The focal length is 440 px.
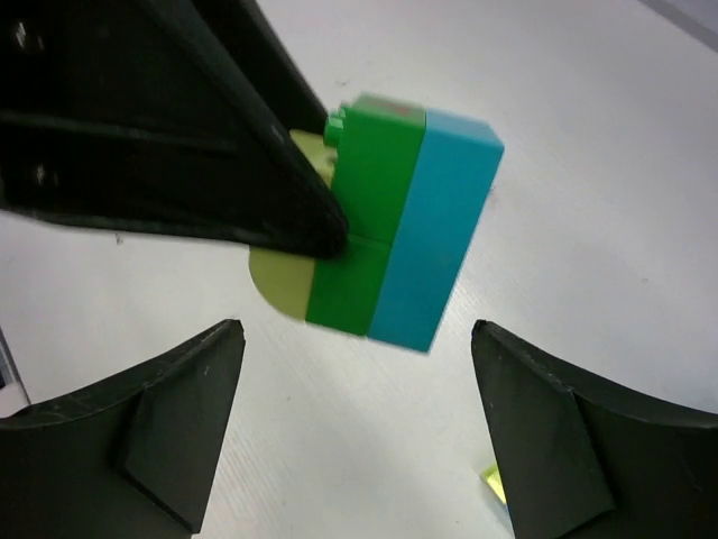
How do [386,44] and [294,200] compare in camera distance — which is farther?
[386,44]

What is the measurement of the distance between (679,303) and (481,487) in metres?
0.210

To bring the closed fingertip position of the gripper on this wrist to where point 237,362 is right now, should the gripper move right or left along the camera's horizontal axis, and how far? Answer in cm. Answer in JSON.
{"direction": "left", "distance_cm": 3.9}

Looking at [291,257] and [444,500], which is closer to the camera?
[291,257]

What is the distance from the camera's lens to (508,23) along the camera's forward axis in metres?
0.453

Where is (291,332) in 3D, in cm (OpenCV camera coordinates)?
(-5.4, 5.5, 37.7)

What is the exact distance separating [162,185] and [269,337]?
11.25 inches

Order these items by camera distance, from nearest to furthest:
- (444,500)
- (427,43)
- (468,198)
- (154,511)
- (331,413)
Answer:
1. (154,511)
2. (468,198)
3. (444,500)
4. (331,413)
5. (427,43)

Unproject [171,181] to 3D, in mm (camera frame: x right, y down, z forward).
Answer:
(-44, -21, 105)

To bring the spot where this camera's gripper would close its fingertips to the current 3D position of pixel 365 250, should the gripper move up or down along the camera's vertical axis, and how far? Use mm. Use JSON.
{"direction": "up", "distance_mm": 25}

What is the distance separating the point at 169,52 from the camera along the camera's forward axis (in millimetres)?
91

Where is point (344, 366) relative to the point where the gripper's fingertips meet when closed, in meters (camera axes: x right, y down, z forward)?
(-0.008, 0.060, 0.213)

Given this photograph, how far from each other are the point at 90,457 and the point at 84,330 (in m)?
0.400

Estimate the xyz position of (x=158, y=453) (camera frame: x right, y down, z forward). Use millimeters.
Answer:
(-40, 38, 89)

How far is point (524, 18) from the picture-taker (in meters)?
0.452

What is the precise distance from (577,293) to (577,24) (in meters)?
0.283

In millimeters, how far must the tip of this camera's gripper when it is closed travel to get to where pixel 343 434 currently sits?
225

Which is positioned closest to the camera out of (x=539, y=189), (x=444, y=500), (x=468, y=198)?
(x=468, y=198)

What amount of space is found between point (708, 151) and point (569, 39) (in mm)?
166

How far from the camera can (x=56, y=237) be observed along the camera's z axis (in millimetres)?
445

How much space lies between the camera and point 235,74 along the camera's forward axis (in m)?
0.097

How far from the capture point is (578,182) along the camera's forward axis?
38.6 cm

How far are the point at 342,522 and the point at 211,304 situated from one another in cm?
20.9

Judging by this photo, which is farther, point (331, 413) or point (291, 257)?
point (331, 413)

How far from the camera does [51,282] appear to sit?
0.428 metres

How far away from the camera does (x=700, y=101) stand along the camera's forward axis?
0.395 metres

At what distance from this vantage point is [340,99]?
0.448m
